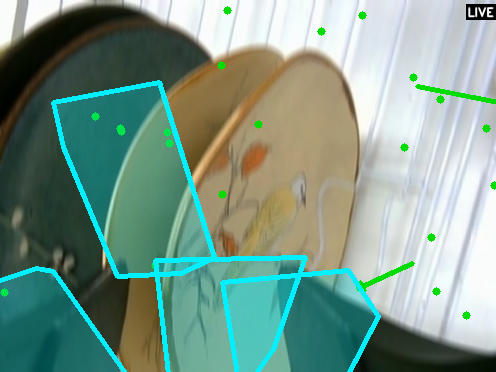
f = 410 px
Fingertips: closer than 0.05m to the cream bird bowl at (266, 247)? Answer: nope
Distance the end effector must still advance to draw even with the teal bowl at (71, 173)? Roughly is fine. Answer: 0.06m
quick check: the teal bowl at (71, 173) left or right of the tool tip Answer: left
